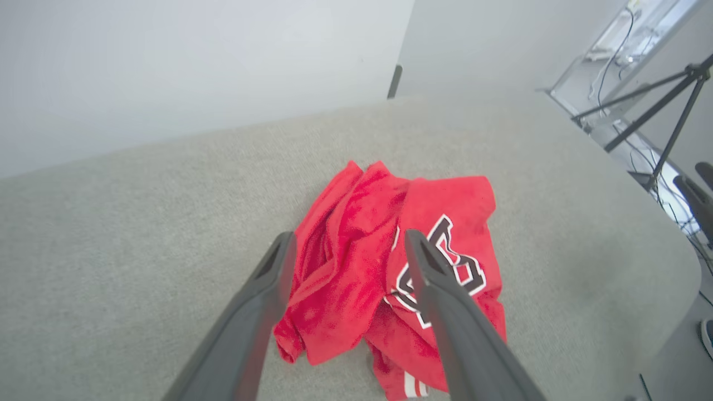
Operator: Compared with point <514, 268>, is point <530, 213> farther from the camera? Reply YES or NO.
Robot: YES
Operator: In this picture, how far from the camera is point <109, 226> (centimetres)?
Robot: 26.9
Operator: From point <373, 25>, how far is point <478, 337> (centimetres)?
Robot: 63.6
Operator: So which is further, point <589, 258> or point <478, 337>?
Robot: point <589, 258>
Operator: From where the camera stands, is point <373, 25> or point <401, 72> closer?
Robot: point <373, 25>
